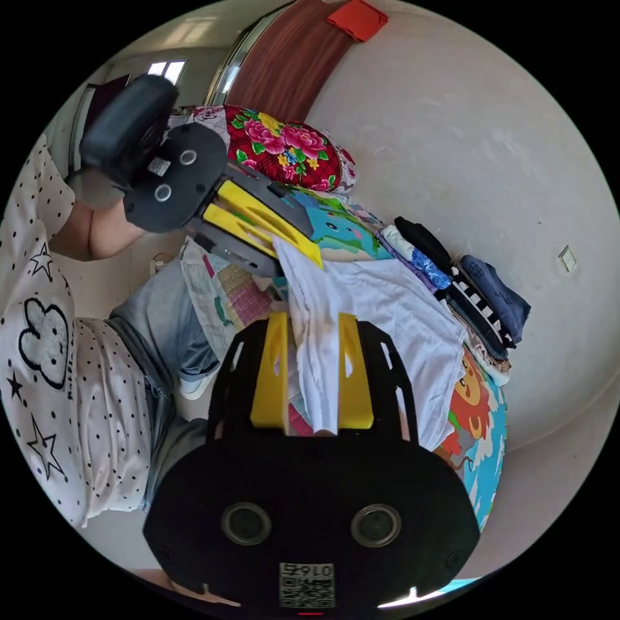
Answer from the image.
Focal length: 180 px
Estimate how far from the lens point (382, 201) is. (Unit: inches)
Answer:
Roughly 51.2 inches from the viewpoint.
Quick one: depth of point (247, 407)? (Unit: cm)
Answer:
The camera is 6.3 centimeters from point (247, 407).
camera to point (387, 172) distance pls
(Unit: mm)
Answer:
Somewhere near 1158 millimeters.
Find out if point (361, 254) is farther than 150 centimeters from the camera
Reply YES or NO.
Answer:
NO.
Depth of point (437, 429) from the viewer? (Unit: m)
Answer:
0.329 meters.
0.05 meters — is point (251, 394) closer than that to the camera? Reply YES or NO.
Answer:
NO.
